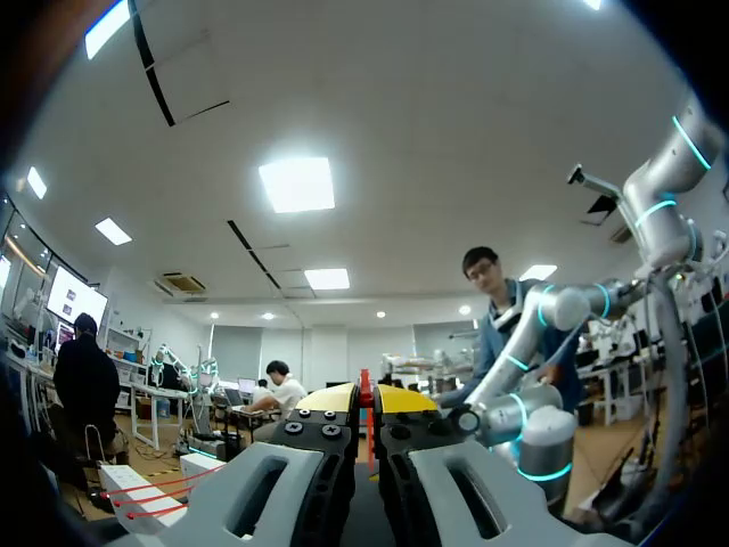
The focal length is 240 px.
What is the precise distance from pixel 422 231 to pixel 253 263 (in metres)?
2.214

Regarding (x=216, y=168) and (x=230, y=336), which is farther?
(x=230, y=336)

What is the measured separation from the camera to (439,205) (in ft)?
7.305

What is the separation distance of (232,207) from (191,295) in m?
2.911

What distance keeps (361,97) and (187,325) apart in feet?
19.596

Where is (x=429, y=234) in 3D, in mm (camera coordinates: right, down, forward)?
(683, -543, 2652)

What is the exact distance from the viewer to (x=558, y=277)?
3865 millimetres

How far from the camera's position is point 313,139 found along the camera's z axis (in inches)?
59.64

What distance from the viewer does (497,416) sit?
1.093 feet

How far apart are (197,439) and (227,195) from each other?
255.1 cm

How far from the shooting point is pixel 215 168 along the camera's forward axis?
156.8 centimetres

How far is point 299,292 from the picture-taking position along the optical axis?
3921 millimetres

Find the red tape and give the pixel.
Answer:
(365,393)

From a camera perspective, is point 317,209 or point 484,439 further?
point 317,209

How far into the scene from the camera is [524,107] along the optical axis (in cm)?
113.0

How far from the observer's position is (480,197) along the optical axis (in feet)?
6.898

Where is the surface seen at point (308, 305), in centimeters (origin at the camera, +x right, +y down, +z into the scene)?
(-110.6, 43.2, 421.9)

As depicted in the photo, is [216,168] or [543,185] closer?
[216,168]
